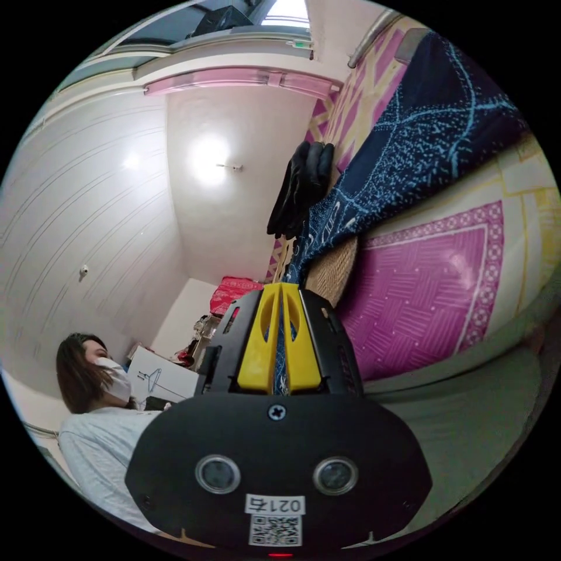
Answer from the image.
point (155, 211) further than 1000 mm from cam Yes
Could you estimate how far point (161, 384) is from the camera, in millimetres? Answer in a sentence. From the lens, point (161, 384) is about 1932 mm away.
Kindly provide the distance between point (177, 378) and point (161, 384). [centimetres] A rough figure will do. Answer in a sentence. The Euclidean distance from point (177, 378) to point (161, 384) measures 32 cm.
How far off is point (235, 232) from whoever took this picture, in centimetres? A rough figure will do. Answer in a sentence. The range from the camera to point (235, 232) is 272 cm.
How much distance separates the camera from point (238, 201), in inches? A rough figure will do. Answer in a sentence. Point (238, 201) appears at a camera distance of 89 in.
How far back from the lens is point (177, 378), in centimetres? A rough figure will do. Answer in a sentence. In this image, the depth of point (177, 378) is roughly 208 cm.
